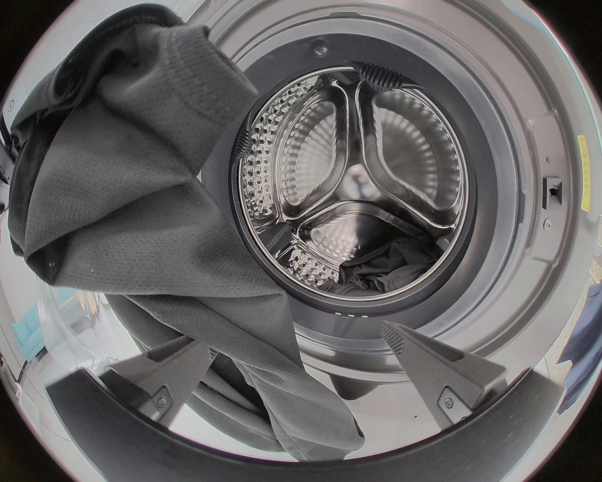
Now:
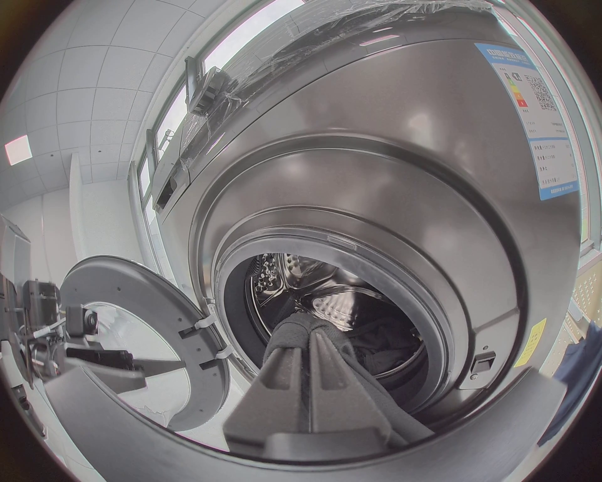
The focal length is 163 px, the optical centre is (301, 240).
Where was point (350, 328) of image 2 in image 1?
[352, 258]
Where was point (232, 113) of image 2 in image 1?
out of view
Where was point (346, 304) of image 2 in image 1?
[347, 232]
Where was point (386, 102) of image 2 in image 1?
out of view
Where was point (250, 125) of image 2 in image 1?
out of view
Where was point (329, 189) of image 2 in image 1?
out of view
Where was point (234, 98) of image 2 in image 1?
out of view
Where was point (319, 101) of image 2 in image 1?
out of view
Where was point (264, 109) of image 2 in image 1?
out of view
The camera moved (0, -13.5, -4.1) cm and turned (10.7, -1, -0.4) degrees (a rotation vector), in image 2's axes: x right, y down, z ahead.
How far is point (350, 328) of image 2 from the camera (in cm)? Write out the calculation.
Match in image 1: (352, 258)
Lens distortion: too large to triangulate
Depth by eye ≈ 45.3 cm
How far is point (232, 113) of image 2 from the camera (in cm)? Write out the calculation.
Match in image 1: out of view, so can't triangulate
Depth by eye ≈ 11.9 cm
